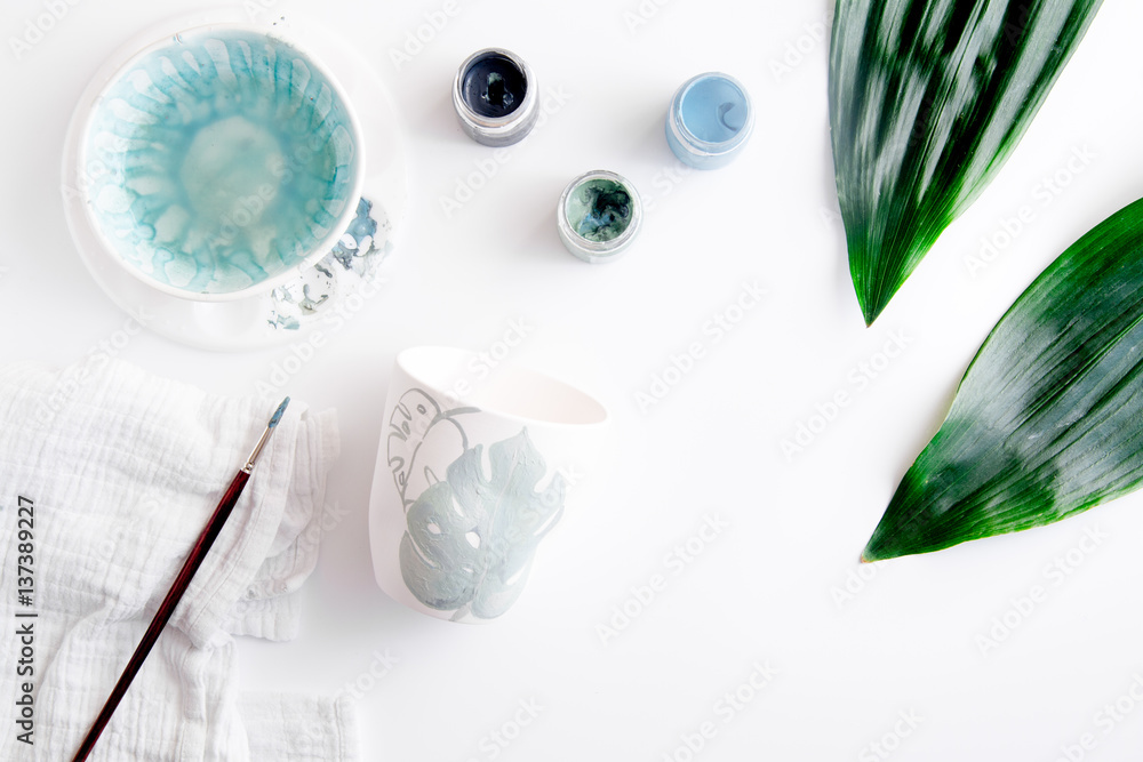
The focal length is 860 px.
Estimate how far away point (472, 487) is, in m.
0.286
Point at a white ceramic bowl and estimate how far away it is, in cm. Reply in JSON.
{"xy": [221, 161], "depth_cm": 34.5}
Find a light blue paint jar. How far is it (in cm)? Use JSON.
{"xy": [709, 120], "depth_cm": 35.4}
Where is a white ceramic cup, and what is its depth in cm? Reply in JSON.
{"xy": [472, 479], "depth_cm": 28.6}
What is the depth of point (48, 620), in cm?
33.1
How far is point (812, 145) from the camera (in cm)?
36.1
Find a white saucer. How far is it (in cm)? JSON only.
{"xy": [310, 282], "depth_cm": 34.9}
